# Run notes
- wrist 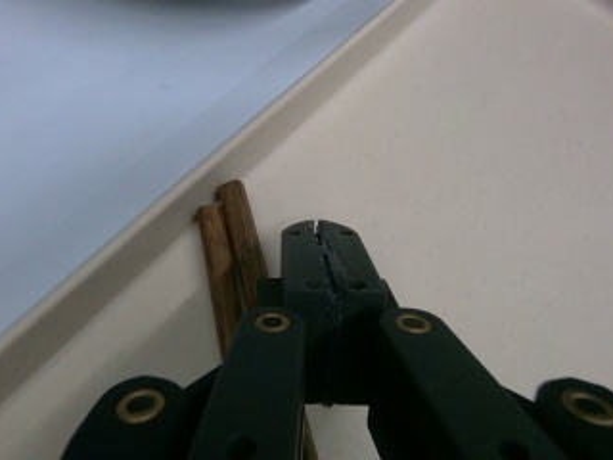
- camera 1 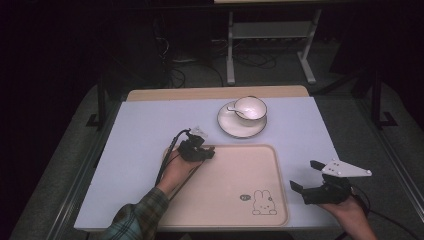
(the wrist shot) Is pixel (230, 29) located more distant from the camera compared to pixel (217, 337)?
Yes.
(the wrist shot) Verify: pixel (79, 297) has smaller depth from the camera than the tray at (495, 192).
Yes.
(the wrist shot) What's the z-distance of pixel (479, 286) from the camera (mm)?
131
